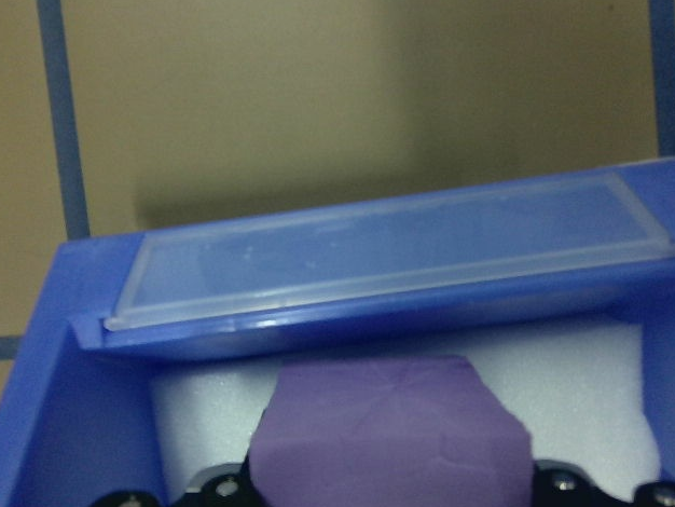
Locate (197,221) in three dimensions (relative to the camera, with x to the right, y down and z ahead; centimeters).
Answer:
(-5.9, -1.3, 21.0)

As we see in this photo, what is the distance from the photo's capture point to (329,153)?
0.205 m

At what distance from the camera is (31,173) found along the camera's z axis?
0.212m

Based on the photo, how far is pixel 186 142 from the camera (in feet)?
0.682

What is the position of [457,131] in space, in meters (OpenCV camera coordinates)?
(0.049, -0.049, 0.201)

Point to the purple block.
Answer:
[390, 430]

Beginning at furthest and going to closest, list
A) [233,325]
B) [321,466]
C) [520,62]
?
[520,62]
[233,325]
[321,466]

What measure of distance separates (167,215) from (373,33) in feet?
0.370

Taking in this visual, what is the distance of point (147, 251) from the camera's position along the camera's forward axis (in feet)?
0.525

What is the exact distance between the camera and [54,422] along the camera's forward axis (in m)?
0.132

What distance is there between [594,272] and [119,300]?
0.446 feet

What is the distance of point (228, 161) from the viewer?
0.208 m

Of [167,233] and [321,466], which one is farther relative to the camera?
[167,233]

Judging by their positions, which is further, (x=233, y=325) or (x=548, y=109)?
(x=548, y=109)

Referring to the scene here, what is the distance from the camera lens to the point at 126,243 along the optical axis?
0.163 m

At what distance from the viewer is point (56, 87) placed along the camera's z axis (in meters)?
0.209

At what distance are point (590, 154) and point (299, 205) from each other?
0.119 m

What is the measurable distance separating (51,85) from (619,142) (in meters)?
0.234
